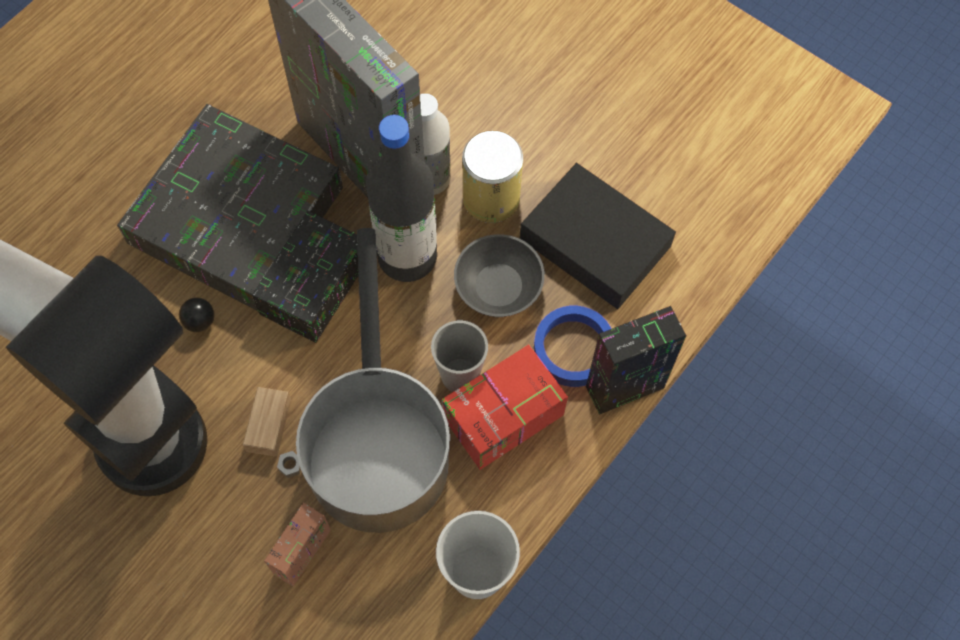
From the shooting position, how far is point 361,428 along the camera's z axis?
1.467 m

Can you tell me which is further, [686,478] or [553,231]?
[686,478]

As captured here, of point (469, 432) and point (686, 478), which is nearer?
point (469, 432)

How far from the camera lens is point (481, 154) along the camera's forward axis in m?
1.494

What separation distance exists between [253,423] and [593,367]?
15.82 inches

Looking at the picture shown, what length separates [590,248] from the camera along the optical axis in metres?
1.519

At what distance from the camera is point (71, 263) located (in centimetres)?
155.4

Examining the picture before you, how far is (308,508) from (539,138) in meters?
0.589

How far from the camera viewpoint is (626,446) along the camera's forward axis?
7.694ft

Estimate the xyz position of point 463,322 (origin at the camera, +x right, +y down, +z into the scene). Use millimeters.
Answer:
(-19, 3, 1425)

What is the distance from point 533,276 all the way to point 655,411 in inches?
35.90

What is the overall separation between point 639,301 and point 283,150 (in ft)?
1.599

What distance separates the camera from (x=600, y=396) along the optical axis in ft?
4.718

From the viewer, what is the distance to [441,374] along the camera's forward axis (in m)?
1.443

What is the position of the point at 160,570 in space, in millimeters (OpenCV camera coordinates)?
(-364, 285, 1403)

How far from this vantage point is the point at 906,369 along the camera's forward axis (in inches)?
94.92
